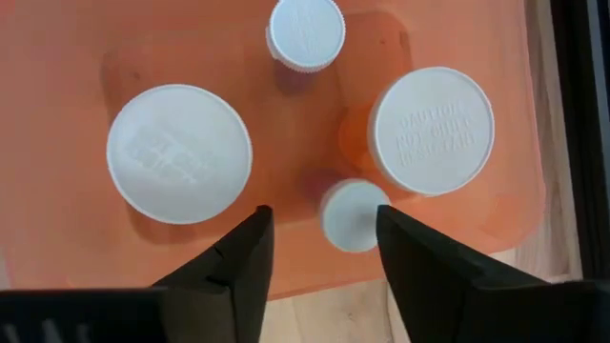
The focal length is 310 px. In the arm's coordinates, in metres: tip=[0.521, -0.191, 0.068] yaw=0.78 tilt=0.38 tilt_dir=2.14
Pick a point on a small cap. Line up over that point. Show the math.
Small cap: pixel (353, 214)
Spot straight below the gripper: (333, 221)
Gap right in the image ~ 0.008 m
Gap up in the image ~ 0.002 m
Image right, in the arm's axes = (cos(yaw), sin(yaw)) = (cos(0.78), sin(0.78)) = (0.711, 0.703)
Image up, in the arm's axes = (-sin(yaw), cos(yaw)) = (-0.703, 0.711)
Move = gap right * image right + gap up * image up = 0.008 * (0.711, 0.703) + 0.002 * (-0.703, 0.711) = (0.004, 0.007) m
Target = tip + move = (0.521, -0.191) + (0.004, 0.007) = (0.525, -0.184) m
Distance to move = sqrt(0.004**2 + 0.007**2) = 0.008 m
Lined up before moving (within 0.02 m)? 0.008 < 0.02, so yes
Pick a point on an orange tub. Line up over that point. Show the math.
Orange tub: pixel (87, 57)
Spot straight below the gripper: (333, 221)
Gap right in the image ~ -0.114 m
Gap up in the image ~ 0.074 m
Image right, in the arm's axes = (cos(yaw), sin(yaw)) = (cos(0.78), sin(0.78)) = (0.711, 0.703)
Image up, in the arm's axes = (-sin(yaw), cos(yaw)) = (-0.703, 0.711)
Move = gap right * image right + gap up * image up = -0.114 * (0.711, 0.703) + 0.074 * (-0.703, 0.711) = (-0.133, -0.028) m
Target = tip + move = (0.521, -0.191) + (-0.133, -0.028) = (0.388, -0.219) m
Distance to move = sqrt((-0.133)**2 + (-0.028)**2) = 0.136 m
Lined up before moving (within 0.02 m)? 0.136 >= 0.02, so no
